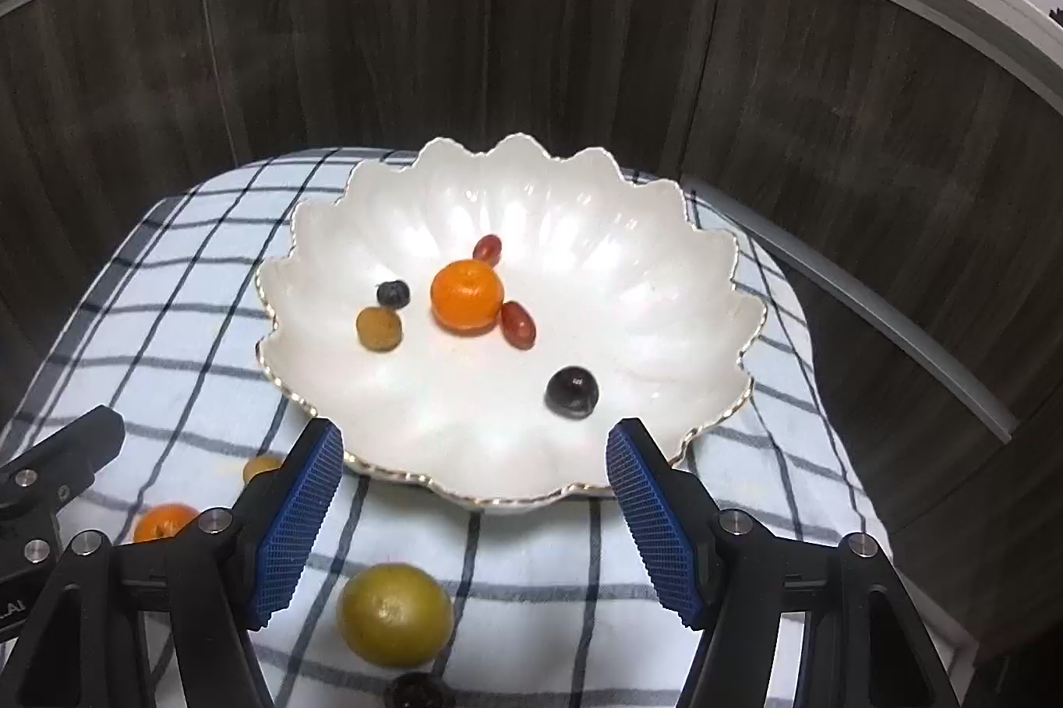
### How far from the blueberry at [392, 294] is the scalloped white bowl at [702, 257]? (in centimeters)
roughly 20.5 cm

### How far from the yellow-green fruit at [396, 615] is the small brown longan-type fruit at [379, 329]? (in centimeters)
roughly 16.6 cm

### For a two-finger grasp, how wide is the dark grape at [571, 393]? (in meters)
Just about 0.029 m.

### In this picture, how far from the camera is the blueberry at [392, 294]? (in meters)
I'd say 0.311 m.

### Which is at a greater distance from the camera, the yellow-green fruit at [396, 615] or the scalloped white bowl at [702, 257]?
The scalloped white bowl, I'd say.

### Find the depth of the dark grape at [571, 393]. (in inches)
9.7 in from the camera.

